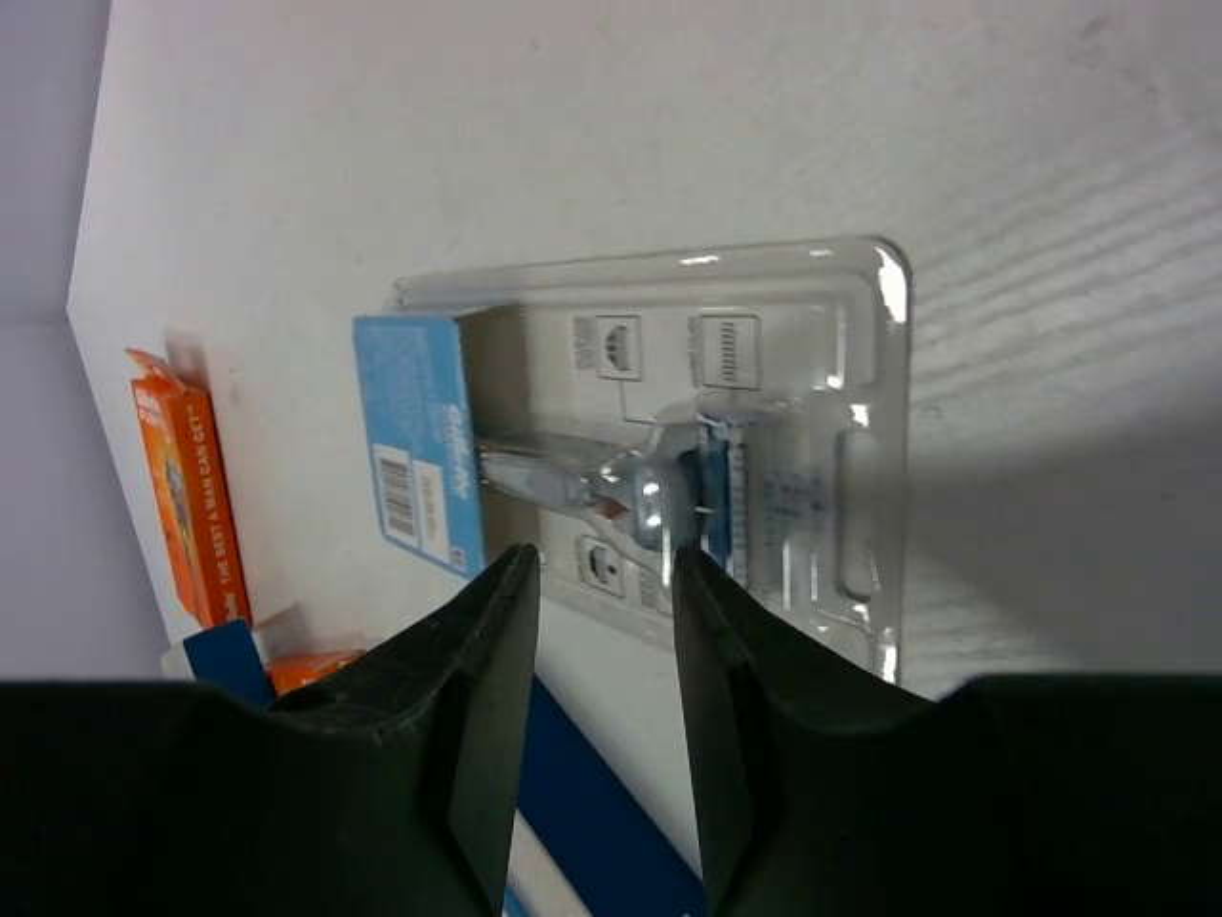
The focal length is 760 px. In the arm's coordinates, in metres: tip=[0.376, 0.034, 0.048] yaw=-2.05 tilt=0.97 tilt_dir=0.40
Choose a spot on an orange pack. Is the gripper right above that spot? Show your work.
Orange pack: at (176, 409)
Spot straight below the gripper: (660, 525)
Error right in the picture ≈ -0.417 m
Error up in the picture ≈ -0.057 m, after correcting for the viewing angle (in raw pixels, the point is above the landing spot)
Picture right, in the arm's axes = (cos(yaw), sin(yaw)) = (cos(-2.05), sin(-2.05)) = (-0.461, -0.887)
Picture up, in the arm's axes = (-sin(yaw), cos(yaw)) = (0.887, -0.461)
Move = error right × picture right + error up × picture up = -0.417 × (-0.461, -0.887) + (-0.057) × (0.887, -0.461) = (0.142, 0.396) m
New position = tip + move = (0.376, 0.034) + (0.142, 0.396) = (0.518, 0.430) m
Length of the move = √(0.142² + 0.396²) = 0.421 m
Lined up (within 0.02 m)? 0.421 ≥ 0.02, so no
